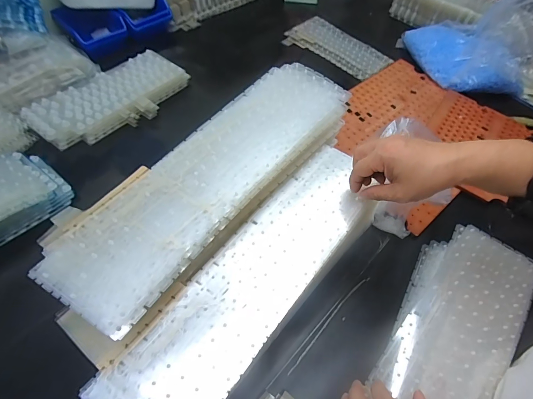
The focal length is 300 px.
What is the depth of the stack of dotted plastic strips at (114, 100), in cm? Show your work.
Edges: (37, 134), (182, 69)
Real size ≈ 33.2 cm
Size in the image = √((182 - 37)² + (134 - 69)²) = 159 px
Distance from the camera = focal length · real size / size in the image = 300 · 33.2 / 159 = 62.6 cm
